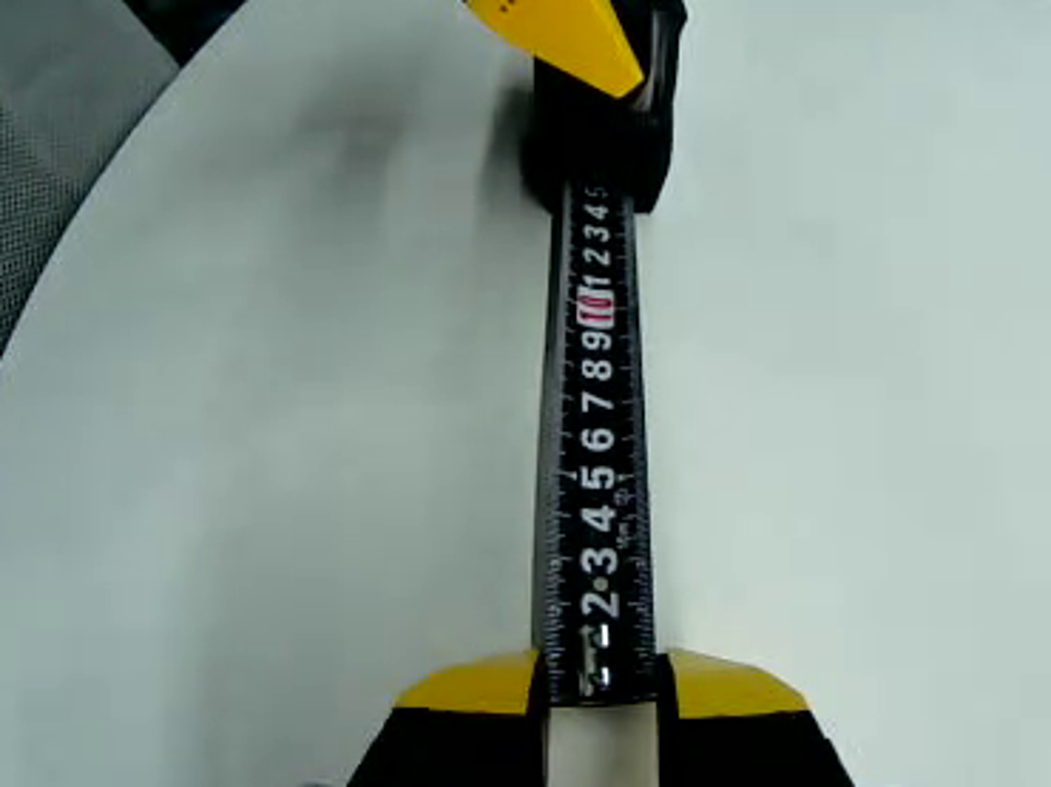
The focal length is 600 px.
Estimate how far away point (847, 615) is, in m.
0.13
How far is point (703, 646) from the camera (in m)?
0.13
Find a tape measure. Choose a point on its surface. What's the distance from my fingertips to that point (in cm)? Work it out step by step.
Where the fingertips would meet: pixel (606, 646), depth ~ 12.5 cm
Tape measure: pixel (595, 569), depth ~ 12.0 cm
Forward = object depth - fingertip depth = 12.0 - 12.5 = -0.5 cm
Right of the fingertips ~ -0.3 cm
Down from the fingertips ~ -2.1 cm
Straight-line distance = sqrt(forward**2 + right**2 + down**2) = sqrt((-0.5)**2 + (-0.3)**2 + (-2.1)**2) = 2.2 cm
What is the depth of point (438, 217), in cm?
20.2
